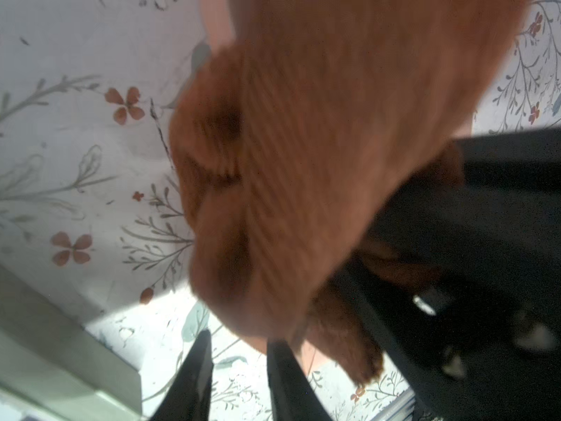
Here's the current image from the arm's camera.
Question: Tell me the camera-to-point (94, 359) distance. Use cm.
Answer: 8.4 cm

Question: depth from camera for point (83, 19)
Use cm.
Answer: 6.4 cm

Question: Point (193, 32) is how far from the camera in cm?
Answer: 8.2 cm

